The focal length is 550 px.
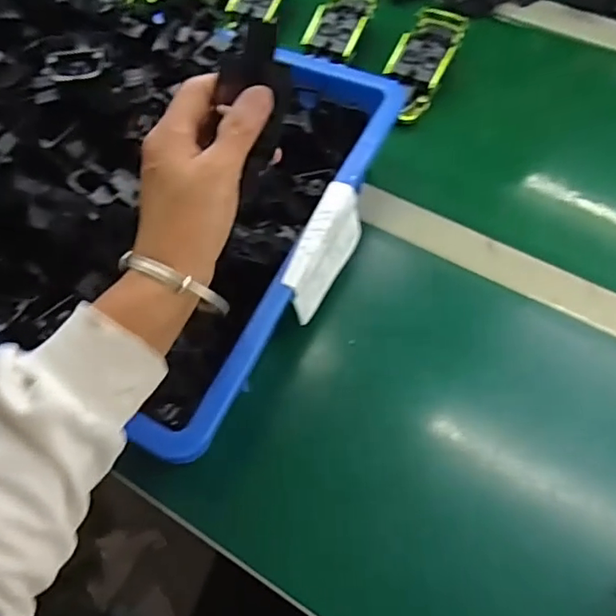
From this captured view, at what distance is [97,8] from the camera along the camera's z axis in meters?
0.428

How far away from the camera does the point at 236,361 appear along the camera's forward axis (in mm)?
356

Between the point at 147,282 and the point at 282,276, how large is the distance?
0.402 feet

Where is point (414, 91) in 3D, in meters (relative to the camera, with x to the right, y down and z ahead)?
(0.108, -0.222, 0.583)

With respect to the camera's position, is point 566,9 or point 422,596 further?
point 566,9

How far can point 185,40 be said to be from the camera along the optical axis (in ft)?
1.478

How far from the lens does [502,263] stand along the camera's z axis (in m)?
0.494

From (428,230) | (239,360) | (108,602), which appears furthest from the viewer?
(108,602)

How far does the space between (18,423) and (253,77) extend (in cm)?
22.7

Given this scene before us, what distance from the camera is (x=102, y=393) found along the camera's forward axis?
0.280m

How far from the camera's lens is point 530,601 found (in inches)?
20.32

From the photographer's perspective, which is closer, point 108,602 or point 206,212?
point 206,212

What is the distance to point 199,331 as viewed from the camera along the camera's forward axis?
383 mm

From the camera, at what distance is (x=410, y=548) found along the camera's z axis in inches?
22.86

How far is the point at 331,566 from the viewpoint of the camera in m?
0.570

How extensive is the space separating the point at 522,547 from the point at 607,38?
0.550m

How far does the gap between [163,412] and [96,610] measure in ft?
2.586

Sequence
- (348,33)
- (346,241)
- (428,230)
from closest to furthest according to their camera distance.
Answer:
(346,241)
(428,230)
(348,33)

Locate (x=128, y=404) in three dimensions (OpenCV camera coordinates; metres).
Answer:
(-0.101, 0.054, 0.303)

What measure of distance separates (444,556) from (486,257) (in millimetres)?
306

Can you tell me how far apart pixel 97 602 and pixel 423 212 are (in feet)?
3.015

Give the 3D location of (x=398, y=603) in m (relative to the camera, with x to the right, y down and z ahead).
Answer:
(0.090, 0.299, 0.559)

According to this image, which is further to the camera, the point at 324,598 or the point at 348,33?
the point at 348,33
